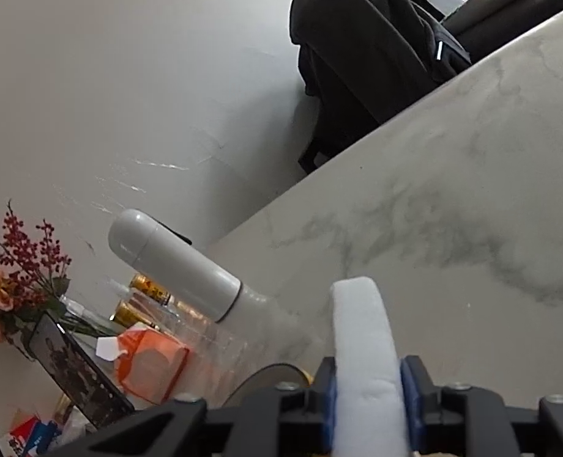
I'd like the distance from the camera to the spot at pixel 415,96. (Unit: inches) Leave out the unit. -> 36.0
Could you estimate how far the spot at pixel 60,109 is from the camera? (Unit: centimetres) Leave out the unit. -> 100.7
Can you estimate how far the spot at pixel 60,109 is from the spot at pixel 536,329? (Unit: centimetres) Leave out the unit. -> 111.8
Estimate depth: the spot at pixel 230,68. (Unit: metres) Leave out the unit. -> 1.292
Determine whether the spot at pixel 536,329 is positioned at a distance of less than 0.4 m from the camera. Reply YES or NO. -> YES
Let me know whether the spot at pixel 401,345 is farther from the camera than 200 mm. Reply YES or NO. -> YES
